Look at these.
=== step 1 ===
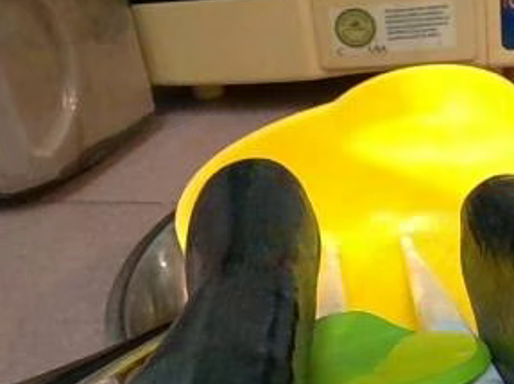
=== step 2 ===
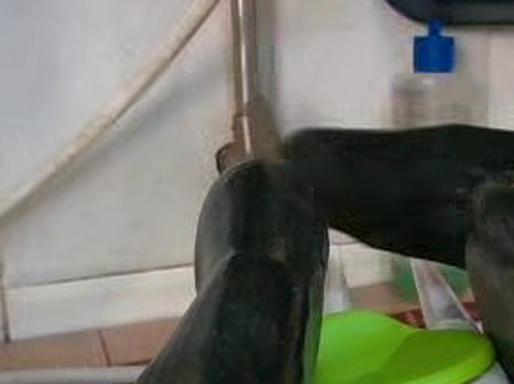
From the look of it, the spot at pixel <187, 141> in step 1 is 0.36 m from the camera.
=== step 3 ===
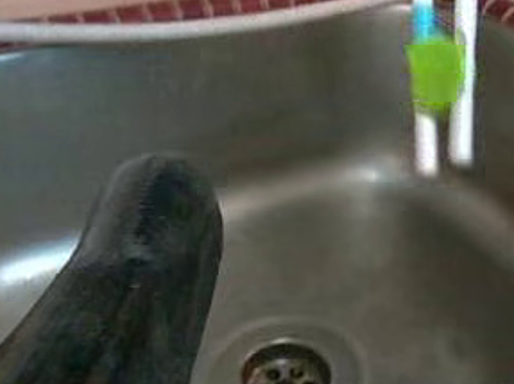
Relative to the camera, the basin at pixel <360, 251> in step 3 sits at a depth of 0.49 m.
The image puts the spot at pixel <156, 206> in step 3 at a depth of 0.09 m.
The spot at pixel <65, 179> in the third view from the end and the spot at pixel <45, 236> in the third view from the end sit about 0.05 m from each other.
